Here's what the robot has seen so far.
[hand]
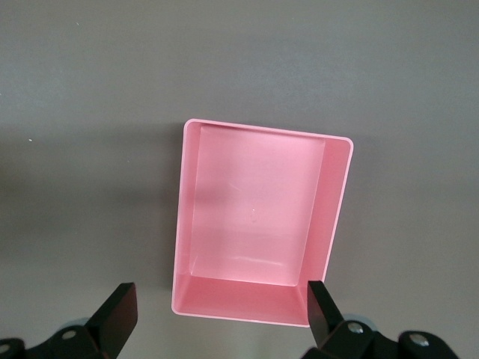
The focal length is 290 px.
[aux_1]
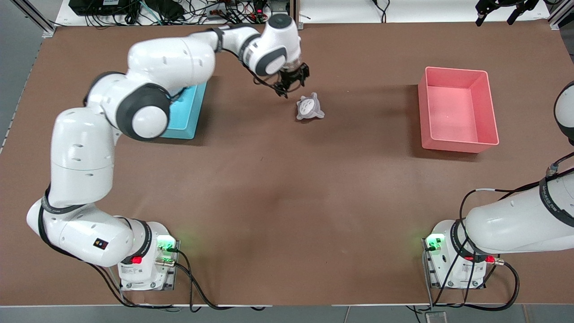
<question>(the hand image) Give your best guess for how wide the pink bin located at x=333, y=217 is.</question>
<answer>24.0 cm</answer>
